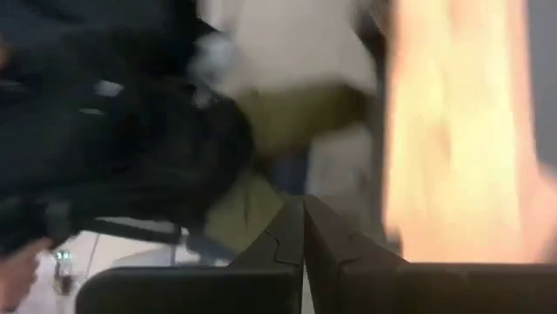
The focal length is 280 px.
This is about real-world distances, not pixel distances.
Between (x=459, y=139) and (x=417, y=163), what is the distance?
0.040 m

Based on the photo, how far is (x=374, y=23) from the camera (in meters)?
0.304

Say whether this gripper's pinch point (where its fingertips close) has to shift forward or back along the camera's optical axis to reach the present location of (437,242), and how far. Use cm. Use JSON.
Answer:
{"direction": "forward", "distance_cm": 12.8}

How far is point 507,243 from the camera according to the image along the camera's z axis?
0.677 feet

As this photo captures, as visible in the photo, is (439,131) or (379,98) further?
(379,98)

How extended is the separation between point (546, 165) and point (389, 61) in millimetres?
173

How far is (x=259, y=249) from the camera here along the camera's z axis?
65 mm

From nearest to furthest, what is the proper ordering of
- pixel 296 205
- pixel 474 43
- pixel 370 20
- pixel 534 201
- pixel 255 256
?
pixel 255 256, pixel 296 205, pixel 534 201, pixel 474 43, pixel 370 20

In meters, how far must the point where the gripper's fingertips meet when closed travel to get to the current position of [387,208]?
0.194

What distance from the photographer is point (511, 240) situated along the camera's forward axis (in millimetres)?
206

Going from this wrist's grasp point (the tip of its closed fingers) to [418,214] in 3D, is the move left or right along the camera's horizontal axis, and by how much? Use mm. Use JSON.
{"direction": "right", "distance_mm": 118}

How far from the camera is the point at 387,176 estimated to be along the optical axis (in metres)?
0.282

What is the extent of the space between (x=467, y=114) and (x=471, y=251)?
0.116 m

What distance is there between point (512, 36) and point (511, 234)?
0.167 metres

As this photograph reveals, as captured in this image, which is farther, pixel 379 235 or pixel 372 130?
pixel 372 130

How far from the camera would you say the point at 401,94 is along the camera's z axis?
0.294m

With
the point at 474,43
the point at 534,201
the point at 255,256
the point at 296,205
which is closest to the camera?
the point at 255,256

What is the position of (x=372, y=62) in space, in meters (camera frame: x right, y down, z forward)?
(0.112, -0.112, 0.328)

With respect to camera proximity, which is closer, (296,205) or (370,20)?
(296,205)

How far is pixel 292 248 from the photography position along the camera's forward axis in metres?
0.065

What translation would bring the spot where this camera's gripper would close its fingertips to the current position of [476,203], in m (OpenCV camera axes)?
(0.152, 0.018, 0.116)

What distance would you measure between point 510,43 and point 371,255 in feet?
0.919

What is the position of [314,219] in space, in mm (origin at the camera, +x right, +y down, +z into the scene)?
(11, 18, 84)

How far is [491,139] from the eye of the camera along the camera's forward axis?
0.230 meters

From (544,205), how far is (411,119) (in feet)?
0.402

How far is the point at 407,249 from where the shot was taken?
0.251 metres

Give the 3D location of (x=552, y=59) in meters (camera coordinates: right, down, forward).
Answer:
(0.215, -0.076, 0.217)
